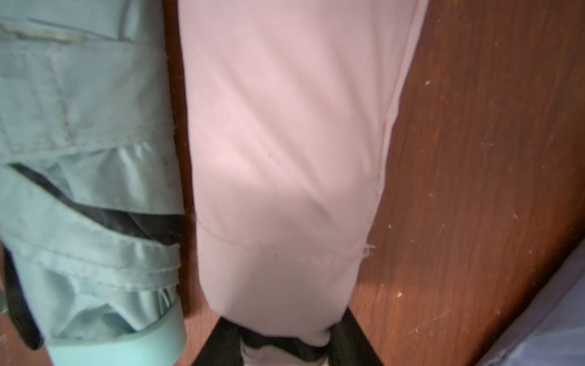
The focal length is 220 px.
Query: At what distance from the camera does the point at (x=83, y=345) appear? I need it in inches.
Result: 3.4 inches
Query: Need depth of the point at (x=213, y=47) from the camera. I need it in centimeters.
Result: 6.4 centimeters
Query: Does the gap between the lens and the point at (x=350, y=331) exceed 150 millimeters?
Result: No
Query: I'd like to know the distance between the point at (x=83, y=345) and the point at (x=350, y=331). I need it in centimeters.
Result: 10.2 centimeters
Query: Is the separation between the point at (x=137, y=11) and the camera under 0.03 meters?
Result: No
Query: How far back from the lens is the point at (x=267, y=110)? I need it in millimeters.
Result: 62 millimeters
